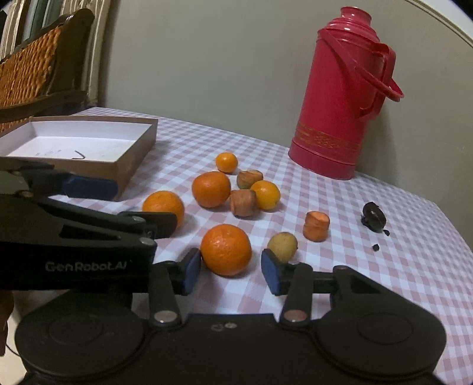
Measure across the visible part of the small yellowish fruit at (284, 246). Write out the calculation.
True size ≈ 2.4 cm
Opposite edges: (273, 235), (294, 255)
Size in the image = √((294 − 273)² + (255 − 235)²) = 29 px
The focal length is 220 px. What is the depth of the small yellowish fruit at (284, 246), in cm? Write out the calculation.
Depth = focal length × true size ÷ size in the image = 220 × 2.4 ÷ 29 = 18.2 cm
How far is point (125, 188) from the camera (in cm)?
24.1
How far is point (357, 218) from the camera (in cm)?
28.0
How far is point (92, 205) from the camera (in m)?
0.202
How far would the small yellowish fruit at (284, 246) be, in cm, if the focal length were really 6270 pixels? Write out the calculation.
Depth = focal length × true size ÷ size in the image = 6270 × 2.4 ÷ 29 = 518.9 cm
